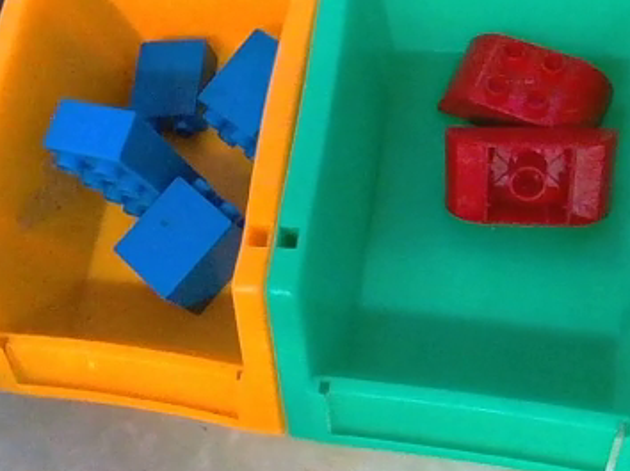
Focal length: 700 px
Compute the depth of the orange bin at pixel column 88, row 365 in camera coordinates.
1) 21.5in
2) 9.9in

2

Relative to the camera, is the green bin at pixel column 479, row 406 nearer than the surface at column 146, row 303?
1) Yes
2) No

1

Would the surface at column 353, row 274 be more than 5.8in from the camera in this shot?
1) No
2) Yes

2

